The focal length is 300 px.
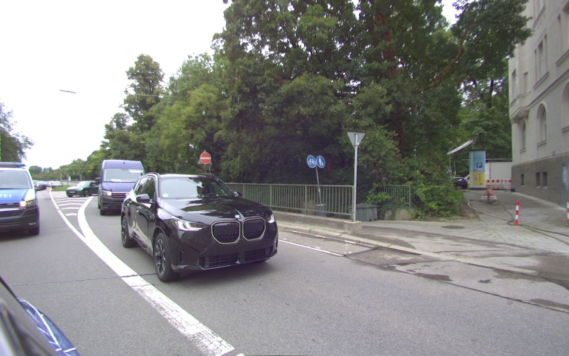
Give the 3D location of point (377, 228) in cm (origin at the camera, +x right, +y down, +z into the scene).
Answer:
(372, 189, 1127)

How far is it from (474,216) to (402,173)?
144 inches

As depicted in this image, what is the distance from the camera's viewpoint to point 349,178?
16536mm

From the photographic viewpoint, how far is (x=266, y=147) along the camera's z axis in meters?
23.2

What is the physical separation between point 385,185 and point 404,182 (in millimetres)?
2034

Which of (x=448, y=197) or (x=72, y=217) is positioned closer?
(x=72, y=217)

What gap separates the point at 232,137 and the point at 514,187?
83.2 feet

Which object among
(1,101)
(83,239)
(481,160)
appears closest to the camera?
(83,239)

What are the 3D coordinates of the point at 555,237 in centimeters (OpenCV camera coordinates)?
(779, 165, 836)

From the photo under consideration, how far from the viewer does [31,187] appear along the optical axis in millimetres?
8632

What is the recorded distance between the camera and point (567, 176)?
47.3ft

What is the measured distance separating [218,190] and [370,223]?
863 cm

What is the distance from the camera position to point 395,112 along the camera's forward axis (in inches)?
575

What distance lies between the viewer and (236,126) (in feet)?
53.4

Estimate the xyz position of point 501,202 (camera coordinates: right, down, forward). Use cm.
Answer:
(1322, 150, 1762)

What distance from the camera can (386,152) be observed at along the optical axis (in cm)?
1325

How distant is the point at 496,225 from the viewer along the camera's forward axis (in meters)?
11.1

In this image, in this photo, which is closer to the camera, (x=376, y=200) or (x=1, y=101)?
(x=376, y=200)

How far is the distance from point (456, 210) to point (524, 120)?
48.6ft

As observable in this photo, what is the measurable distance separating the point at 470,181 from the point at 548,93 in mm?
14047

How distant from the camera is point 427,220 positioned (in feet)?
42.3

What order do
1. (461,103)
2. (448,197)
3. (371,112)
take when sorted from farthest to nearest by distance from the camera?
(461,103), (448,197), (371,112)

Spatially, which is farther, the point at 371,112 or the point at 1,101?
the point at 1,101
